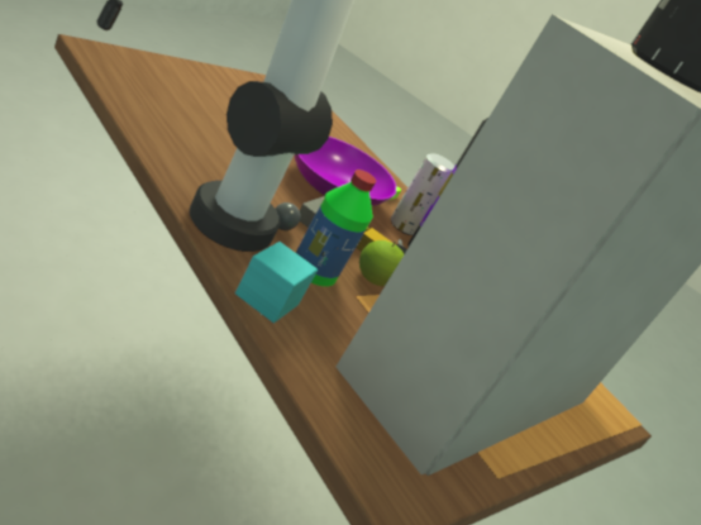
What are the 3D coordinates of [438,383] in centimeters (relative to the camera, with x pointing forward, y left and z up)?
(72.9, -8.8, -12.1)

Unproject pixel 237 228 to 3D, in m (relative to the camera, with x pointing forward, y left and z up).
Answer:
(0.901, 0.142, 0.043)

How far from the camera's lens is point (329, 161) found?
1.246 meters

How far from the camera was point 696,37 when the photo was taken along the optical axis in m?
0.614

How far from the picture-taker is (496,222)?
66.9 centimetres

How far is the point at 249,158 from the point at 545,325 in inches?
16.36

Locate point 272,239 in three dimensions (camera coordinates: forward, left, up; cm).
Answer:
(96.0, 10.4, 3.1)

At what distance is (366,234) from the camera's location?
1.059 meters

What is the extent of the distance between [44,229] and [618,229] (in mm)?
1662

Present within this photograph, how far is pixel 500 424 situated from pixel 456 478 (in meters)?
0.078

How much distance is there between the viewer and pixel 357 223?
89.7cm

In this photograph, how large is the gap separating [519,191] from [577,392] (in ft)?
1.325

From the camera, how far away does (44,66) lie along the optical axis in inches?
102.97

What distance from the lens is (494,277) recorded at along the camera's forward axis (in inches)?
26.58

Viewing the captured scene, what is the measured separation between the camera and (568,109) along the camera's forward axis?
61.1 centimetres

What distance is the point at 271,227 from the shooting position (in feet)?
3.076

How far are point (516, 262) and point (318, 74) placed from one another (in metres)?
0.339
